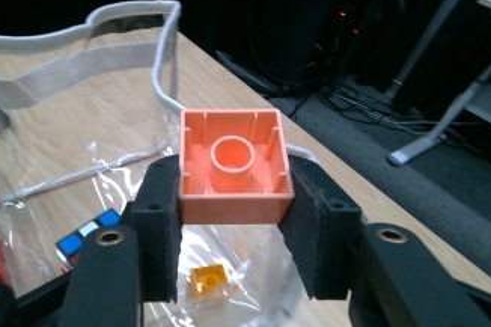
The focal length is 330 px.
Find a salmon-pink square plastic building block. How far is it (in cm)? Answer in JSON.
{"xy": [234, 184], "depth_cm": 9.4}
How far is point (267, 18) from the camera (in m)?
1.67
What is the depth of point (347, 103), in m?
1.98
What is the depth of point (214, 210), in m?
0.09
